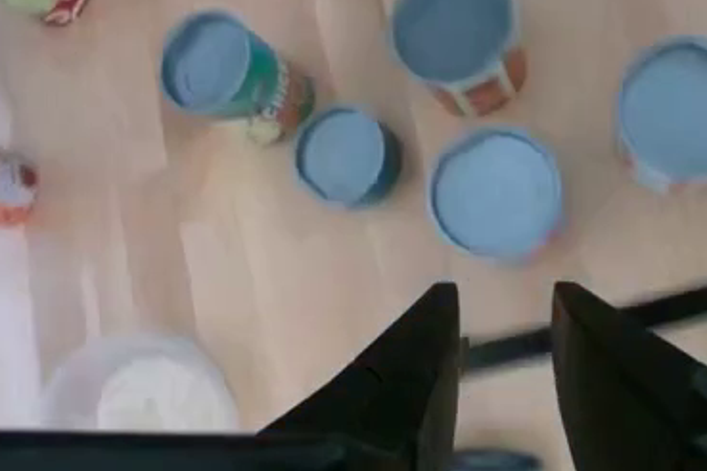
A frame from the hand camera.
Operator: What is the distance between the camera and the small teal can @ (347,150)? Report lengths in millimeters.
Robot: The camera is 398 millimeters from the small teal can @ (347,150).
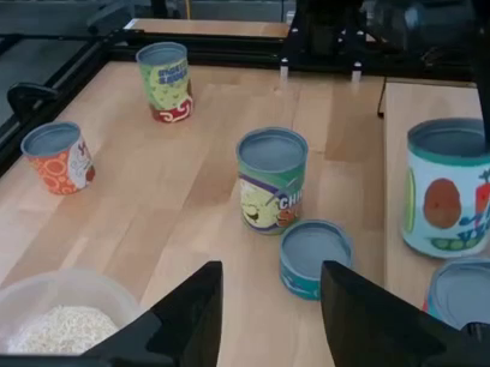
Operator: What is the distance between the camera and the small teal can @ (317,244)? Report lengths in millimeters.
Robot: The camera is 343 millimeters from the small teal can @ (317,244).
